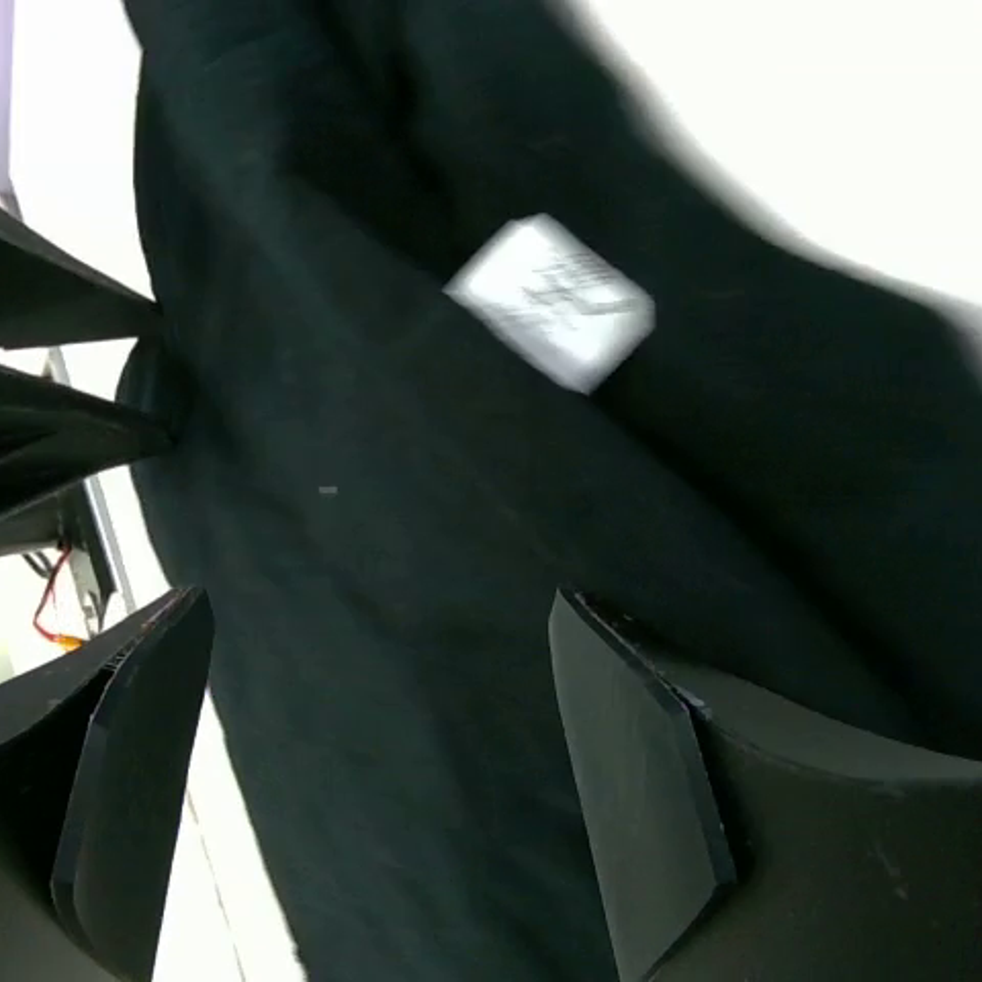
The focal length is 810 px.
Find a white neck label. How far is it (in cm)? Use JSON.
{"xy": [553, 301], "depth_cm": 15.6}
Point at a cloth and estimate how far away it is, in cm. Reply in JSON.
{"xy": [406, 532], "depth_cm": 18.9}
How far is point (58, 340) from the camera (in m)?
0.32
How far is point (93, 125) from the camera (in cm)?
43.0
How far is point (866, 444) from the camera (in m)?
0.11
